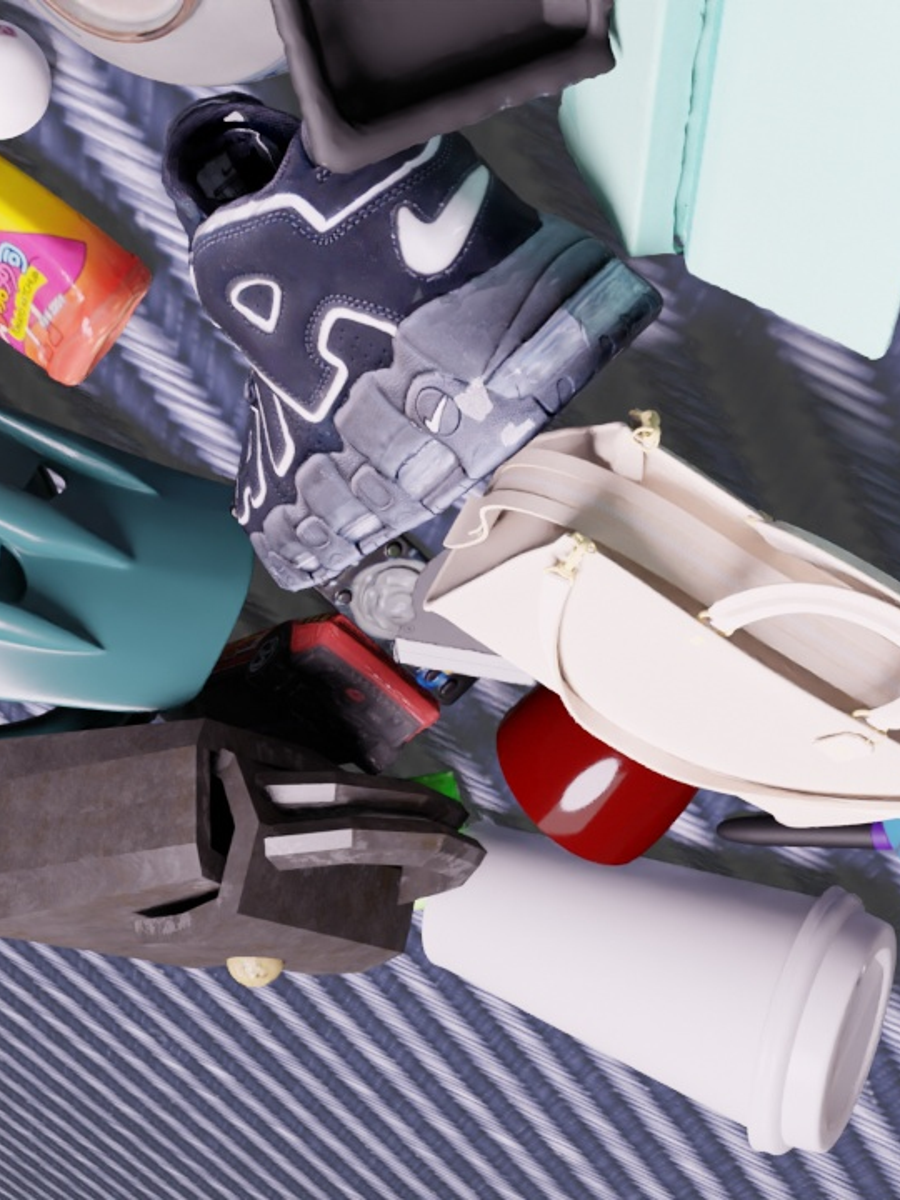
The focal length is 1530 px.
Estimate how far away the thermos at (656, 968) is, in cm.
77.9
